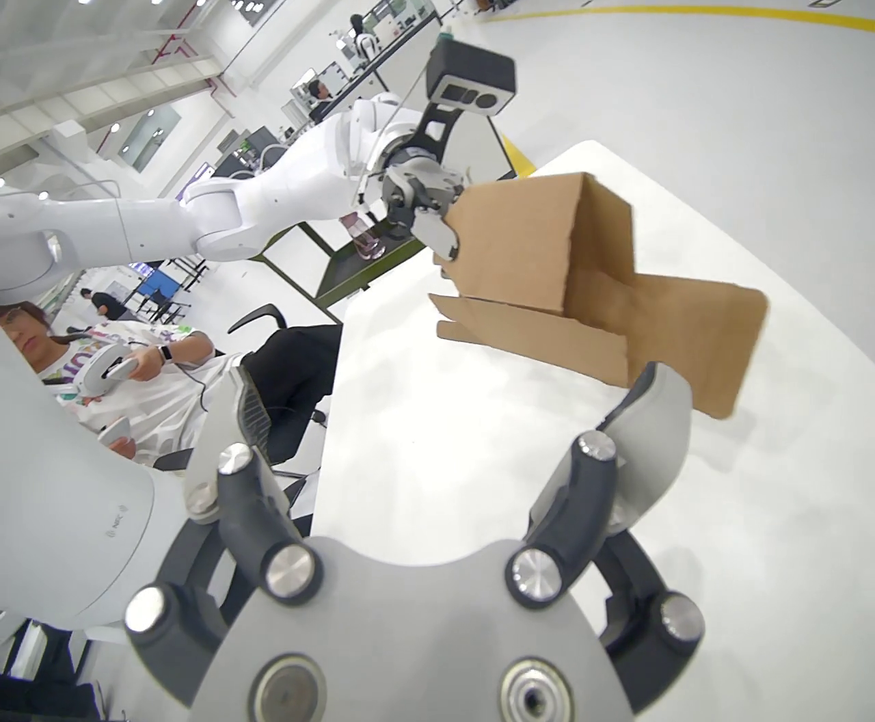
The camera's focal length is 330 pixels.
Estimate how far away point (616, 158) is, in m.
0.456
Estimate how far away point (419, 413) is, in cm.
44.7
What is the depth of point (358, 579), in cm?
5.7
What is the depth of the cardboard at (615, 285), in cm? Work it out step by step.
True size ~ 20.3 cm
Edge pixels: (459, 240), (760, 327)
Size in the image = sqrt((760 - 459)**2 + (327 - 240)**2) = 313 px
Depth = focal length * true size / size in the image = 330 * 20.3 / 313 = 21.4 cm
